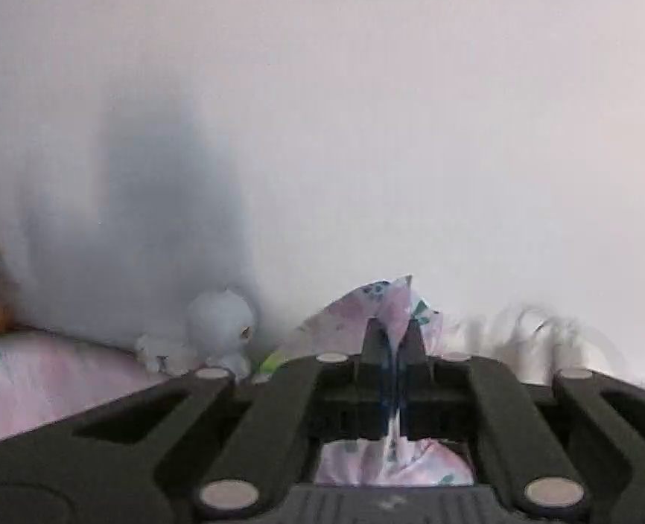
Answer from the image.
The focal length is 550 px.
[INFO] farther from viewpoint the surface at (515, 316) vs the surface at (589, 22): surface at (515, 316)
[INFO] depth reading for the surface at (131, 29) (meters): 0.610
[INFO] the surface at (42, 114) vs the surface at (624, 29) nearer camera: surface at (624, 29)
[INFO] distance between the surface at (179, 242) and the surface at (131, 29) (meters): 0.274
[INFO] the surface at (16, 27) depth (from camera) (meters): 0.665
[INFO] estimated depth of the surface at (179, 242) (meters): 0.704
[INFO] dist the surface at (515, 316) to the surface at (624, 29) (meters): 0.333
